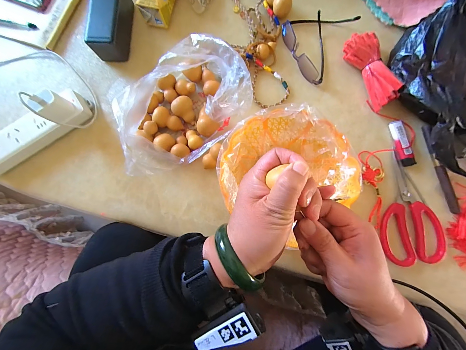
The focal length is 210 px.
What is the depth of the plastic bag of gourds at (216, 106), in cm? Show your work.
Edge pixels: (124, 163), (245, 64)
Actual size ~ 24.5 cm
Size in the image = sqrt((245 - 124)**2 + (163 - 64)**2) = 156 px
Depth = focal length * actual size / size in the image = 210 * 24.5 / 156 = 33.0 cm
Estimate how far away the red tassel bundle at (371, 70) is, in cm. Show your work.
Edge pixels: (352, 34), (391, 101)
Actual size ~ 13.6 cm
Size in the image = sqrt((391 - 352)**2 + (101 - 34)**2) = 78 px
Depth = focal length * actual size / size in the image = 210 * 13.6 / 78 = 36.6 cm
